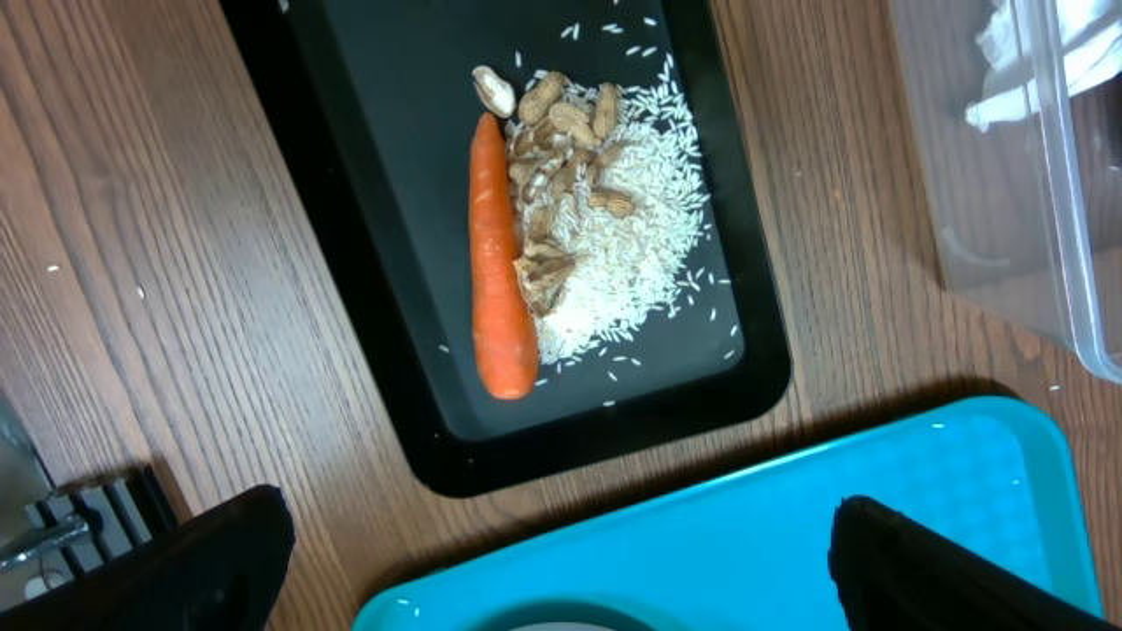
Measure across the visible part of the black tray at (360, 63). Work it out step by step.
Real size ≈ 19.2 cm
Edge pixels: (325, 254), (738, 142)
Size in pixels = √((738 - 325)² + (254 - 142)²) = 428 px
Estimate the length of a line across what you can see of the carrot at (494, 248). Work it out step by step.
Real size ≈ 13.2 cm
Edge pixels: (480, 118), (512, 399)
Size in pixels = √((512 - 480)² + (399 - 118)²) = 283 px
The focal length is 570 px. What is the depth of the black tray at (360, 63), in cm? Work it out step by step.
Depth = focal length × real size / size in pixels = 570 × 19.2 / 428 = 25.6 cm
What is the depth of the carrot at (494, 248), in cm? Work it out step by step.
Depth = focal length × real size / size in pixels = 570 × 13.2 / 283 = 26.6 cm
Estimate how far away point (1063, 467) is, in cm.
30.1
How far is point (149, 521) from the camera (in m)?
0.315
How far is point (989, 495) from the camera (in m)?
0.319
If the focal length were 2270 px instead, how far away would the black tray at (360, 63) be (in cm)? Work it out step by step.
Depth = focal length × real size / size in pixels = 2270 × 19.2 / 428 = 101.8 cm
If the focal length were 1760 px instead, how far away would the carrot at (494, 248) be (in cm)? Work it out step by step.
Depth = focal length × real size / size in pixels = 1760 × 13.2 / 283 = 82.1 cm
